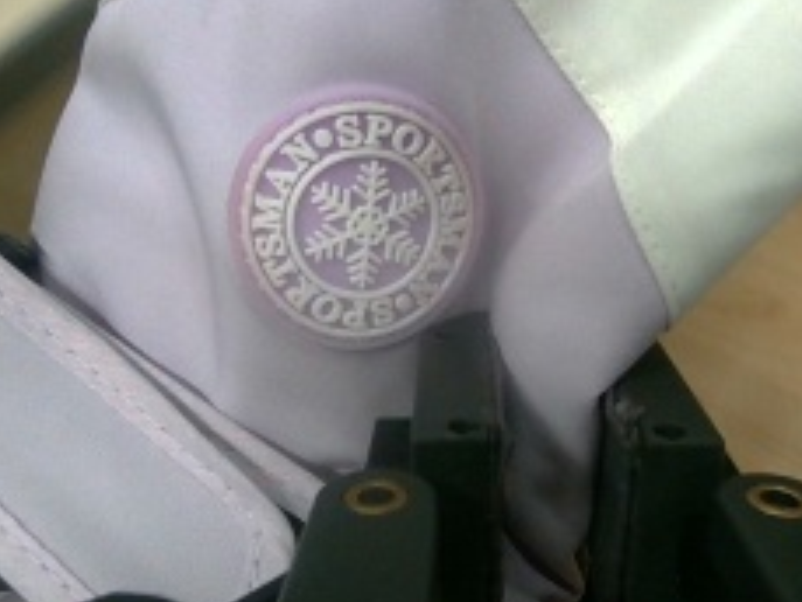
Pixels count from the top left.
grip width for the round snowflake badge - 1.0 inches
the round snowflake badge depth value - 3.3 inches
